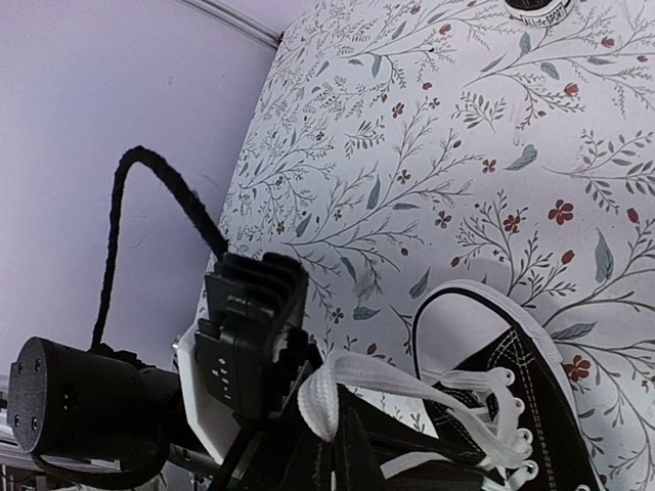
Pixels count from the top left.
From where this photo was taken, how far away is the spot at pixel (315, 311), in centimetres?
34.9
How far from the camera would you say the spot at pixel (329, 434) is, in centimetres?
7.8
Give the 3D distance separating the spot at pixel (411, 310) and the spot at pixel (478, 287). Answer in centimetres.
6.5
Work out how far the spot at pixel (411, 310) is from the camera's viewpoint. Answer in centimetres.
26.0
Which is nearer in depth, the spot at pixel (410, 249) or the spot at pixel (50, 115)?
spot at pixel (410, 249)
